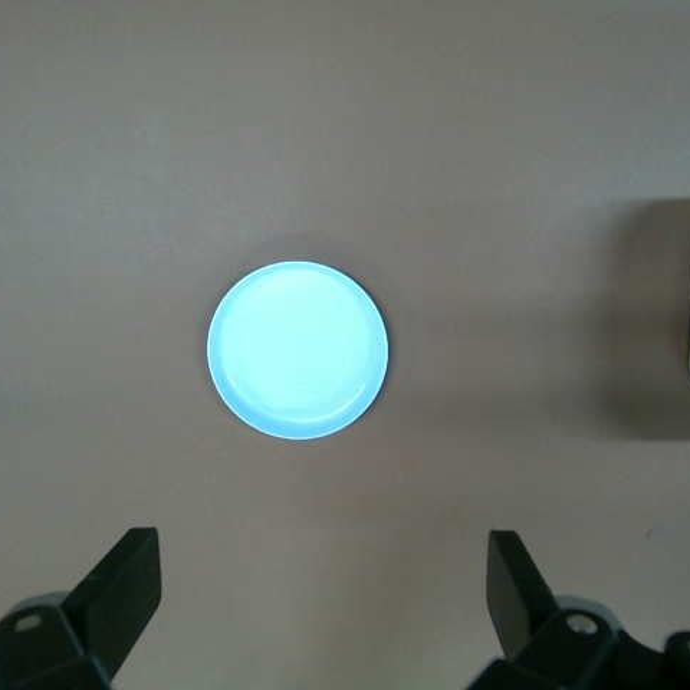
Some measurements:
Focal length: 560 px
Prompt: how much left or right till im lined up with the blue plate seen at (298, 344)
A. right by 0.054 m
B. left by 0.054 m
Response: B

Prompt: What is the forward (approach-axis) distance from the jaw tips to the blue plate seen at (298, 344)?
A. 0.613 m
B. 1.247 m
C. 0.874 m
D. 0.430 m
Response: D

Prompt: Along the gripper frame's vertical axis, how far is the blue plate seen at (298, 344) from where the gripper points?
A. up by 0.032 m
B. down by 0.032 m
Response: A

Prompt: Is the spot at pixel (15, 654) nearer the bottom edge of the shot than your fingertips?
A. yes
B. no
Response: A

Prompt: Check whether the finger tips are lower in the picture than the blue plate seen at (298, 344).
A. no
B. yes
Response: B

